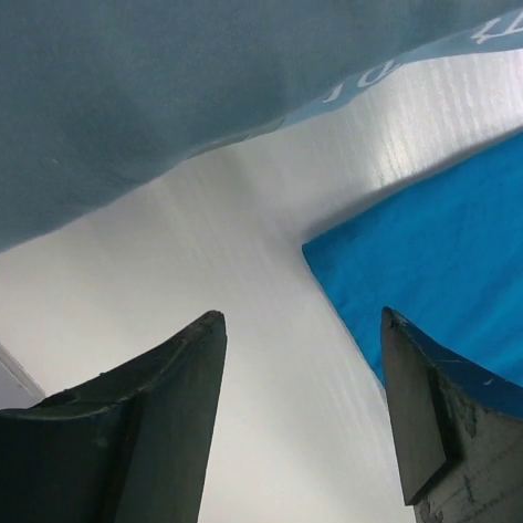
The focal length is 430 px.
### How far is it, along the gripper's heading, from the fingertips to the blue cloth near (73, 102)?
Around 0.019 m

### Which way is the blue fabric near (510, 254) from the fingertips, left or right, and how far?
Right 0.088 m

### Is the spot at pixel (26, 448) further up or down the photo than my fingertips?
Down

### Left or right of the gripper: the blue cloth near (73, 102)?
Left

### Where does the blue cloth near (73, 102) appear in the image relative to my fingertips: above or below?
Above

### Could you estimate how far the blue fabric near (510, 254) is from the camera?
Around 0.181 m

